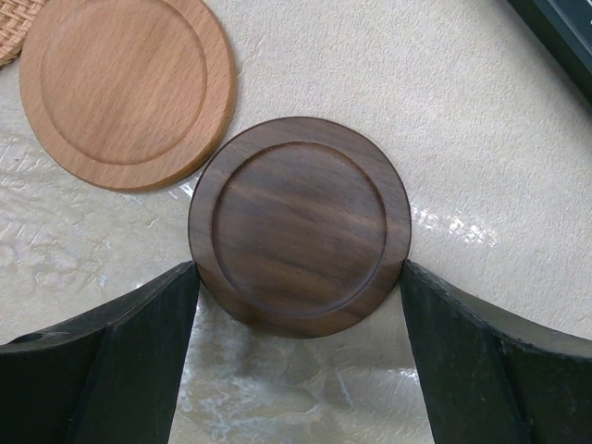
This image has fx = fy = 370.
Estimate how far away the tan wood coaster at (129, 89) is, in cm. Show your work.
Physical span ≈ 9.0 cm
Opposite edges: (20, 95), (236, 95)
Span in the image = 236 - 20 = 216 px
Distance from the camera = focal length × physical span / span in the image = 370 × 9.0 / 216 = 15.4 cm
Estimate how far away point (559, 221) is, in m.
0.149
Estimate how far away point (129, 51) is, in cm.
14.7
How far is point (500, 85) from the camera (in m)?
0.147
